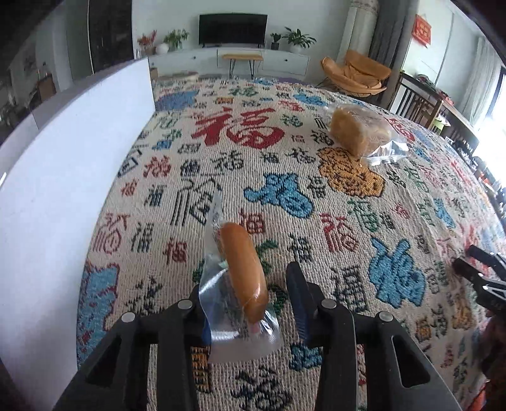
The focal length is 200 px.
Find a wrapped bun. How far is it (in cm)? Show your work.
Pixel: (241, 269)
Edge pixels: (229, 276), (261, 266)
Apparent size = sqrt((261 - 229)^2 + (276 - 266)^2) = 34 px
Actual size: about 1.8 cm
Depth = focal length * actual size / apparent size = 200 * 1.8 / 34 = 10.6 cm
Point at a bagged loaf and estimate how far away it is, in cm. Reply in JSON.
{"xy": [357, 129], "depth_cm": 19.6}
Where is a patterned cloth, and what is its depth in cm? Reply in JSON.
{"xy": [284, 176], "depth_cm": 19.3}
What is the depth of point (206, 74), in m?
1.990
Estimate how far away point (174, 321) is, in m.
0.067
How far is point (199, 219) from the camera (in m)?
0.155
